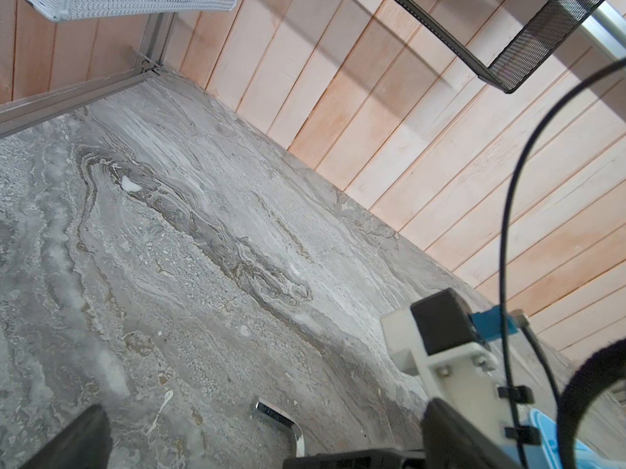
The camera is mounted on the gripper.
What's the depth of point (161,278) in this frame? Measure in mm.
Point (161,278) sits about 263 mm away.
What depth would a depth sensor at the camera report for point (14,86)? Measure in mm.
Its depth is about 327 mm.
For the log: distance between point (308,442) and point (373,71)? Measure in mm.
Just about 522 mm.
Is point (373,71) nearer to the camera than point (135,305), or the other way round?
Point (135,305).
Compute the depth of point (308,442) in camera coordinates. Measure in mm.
That's 259 mm.
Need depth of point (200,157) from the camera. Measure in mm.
That's 413 mm.
